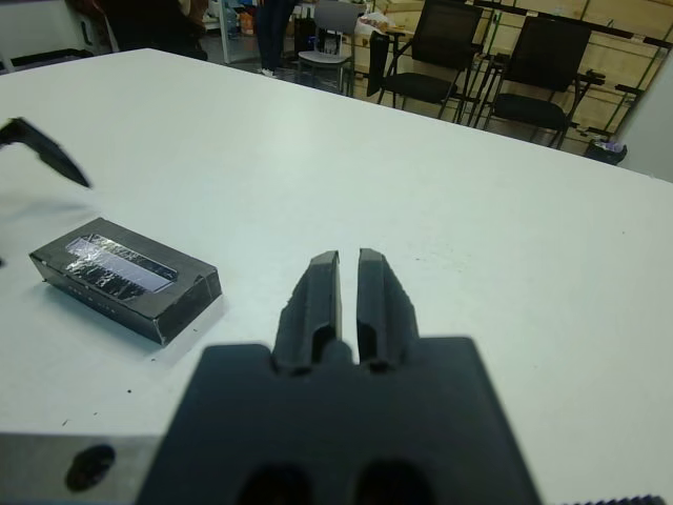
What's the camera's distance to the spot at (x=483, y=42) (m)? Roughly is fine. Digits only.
2.24
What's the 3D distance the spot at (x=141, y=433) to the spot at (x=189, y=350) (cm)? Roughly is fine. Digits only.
5
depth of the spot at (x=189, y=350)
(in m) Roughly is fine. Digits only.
0.20
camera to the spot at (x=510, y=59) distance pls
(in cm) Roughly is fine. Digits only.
203
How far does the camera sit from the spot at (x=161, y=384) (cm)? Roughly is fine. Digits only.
18
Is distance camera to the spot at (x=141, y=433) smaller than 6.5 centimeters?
No
